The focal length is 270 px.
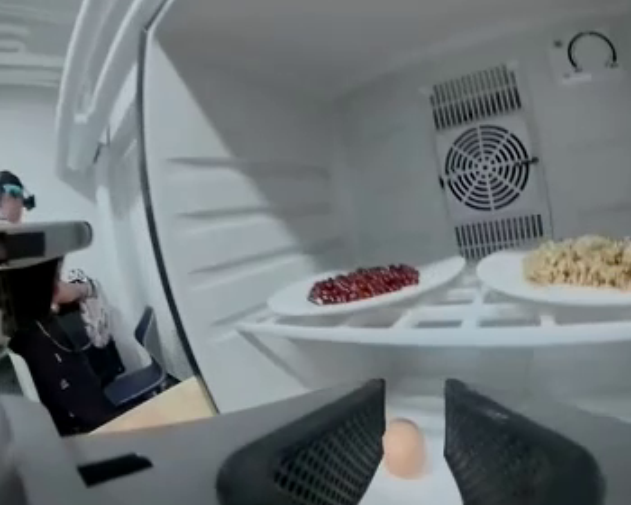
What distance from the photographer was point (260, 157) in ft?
0.834

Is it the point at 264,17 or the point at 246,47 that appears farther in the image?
the point at 246,47

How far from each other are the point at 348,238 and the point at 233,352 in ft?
0.580

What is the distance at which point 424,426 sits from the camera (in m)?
0.245

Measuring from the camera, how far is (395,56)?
0.787 feet

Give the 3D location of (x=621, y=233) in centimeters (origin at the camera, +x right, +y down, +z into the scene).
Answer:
(25.4, -1.6, 13.5)

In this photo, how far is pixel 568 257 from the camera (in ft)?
0.330

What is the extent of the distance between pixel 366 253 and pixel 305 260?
8.1 cm

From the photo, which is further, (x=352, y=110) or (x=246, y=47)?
(x=352, y=110)

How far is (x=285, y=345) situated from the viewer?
0.834 feet

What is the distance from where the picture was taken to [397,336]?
120mm

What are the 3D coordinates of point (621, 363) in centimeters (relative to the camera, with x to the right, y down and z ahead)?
(28.8, 12.0, 14.6)

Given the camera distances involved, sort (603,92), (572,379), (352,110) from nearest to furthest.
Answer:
(603,92) < (572,379) < (352,110)

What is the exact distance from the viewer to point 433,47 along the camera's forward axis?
216mm

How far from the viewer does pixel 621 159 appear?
125 millimetres

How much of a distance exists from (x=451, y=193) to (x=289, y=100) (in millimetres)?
198

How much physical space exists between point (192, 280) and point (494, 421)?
204 mm

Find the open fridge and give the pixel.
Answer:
[563, 0]
